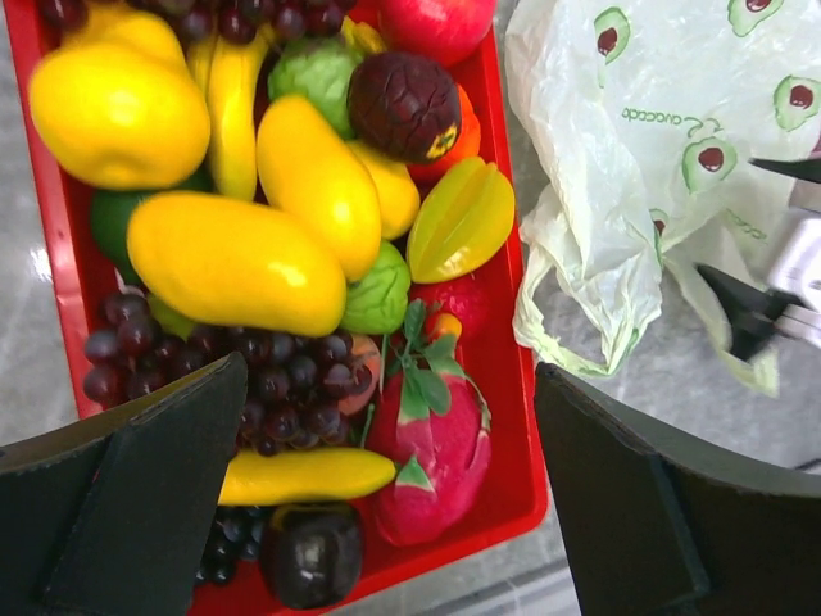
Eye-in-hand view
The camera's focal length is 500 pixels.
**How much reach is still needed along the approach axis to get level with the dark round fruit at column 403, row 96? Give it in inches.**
Ignoring sideways offset, the dark round fruit at column 403, row 96 is ahead of the fingertips along the gripper's axis by 7.4 in.

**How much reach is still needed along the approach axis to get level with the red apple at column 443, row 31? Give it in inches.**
Ignoring sideways offset, the red apple at column 443, row 31 is ahead of the fingertips along the gripper's axis by 10.2 in.

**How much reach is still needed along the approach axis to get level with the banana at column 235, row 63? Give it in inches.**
Ignoring sideways offset, the banana at column 235, row 63 is ahead of the fingertips along the gripper's axis by 8.4 in.

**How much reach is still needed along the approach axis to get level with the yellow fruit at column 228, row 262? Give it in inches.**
Ignoring sideways offset, the yellow fruit at column 228, row 262 is ahead of the fingertips along the gripper's axis by 3.4 in.

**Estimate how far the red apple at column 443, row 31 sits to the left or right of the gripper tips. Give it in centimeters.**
To be in line with the red apple at column 443, row 31, the fingertips should slide 2.4 cm to the right.

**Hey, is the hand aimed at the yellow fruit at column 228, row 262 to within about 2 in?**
no

